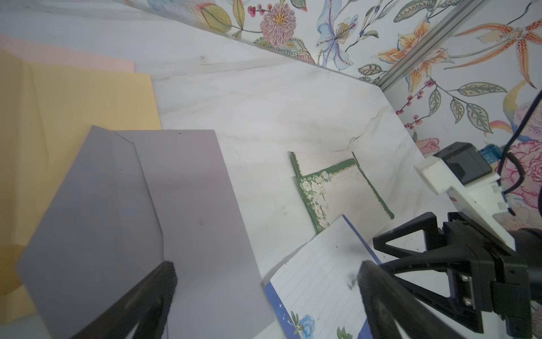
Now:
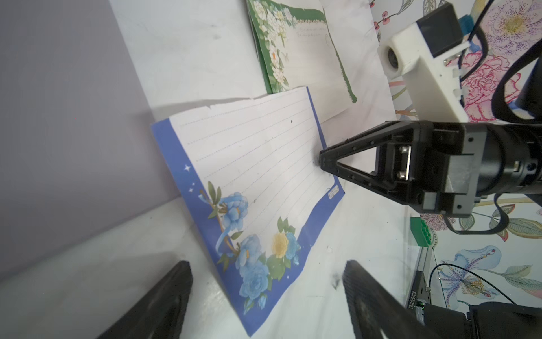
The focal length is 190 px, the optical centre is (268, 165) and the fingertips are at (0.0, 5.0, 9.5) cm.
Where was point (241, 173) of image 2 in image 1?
[307, 300]
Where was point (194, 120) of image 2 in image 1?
[280, 275]
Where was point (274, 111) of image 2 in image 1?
[323, 244]
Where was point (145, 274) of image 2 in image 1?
out of view
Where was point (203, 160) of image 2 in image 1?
[287, 298]
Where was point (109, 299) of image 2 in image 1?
out of view
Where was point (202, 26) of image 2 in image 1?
[278, 210]
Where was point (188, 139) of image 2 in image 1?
[279, 288]
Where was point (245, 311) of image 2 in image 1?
out of view
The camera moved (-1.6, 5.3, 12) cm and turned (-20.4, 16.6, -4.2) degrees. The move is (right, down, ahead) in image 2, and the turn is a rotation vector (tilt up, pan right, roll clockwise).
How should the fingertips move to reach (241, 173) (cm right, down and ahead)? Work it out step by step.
Match in image 1: (307, 300)
Lens distortion: small, but non-square pixels can throw off triangulation
Depth ≈ 12.4 cm
Right of the camera = (x - centre x) × depth / focal length = (241 - 268) × 12.4 / 190 = -1.8 cm
Down from the camera = (y - centre y) × depth / focal length = (173 - 165) × 12.4 / 190 = 0.5 cm
From the fingertips = (right, down, depth) - fingertips = (-1.8, 0.5, 12.4) - (0.0, 5.0, 9.5) = (-1.8, -4.5, 2.9) cm
Would closing now pinch that exact spot? no
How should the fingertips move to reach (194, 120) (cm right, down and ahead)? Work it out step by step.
Match in image 1: (280, 275)
Lens distortion: small, but non-square pixels can throw off triangulation
Depth ≈ 10.6 cm
Right of the camera ≈ -4.1 cm
Down from the camera ≈ -2.3 cm
From the fingertips = (right, down, depth) - fingertips = (-4.1, -2.3, 10.6) - (0.0, 5.0, 9.5) = (-4.1, -7.3, 1.1) cm
Would closing now pinch that exact spot? no
